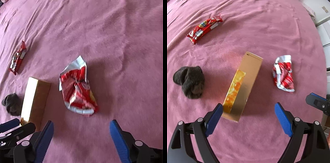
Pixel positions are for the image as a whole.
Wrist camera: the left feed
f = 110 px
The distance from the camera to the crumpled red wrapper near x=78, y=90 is 17 centimeters.
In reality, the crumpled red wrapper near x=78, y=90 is 5 centimeters wide.
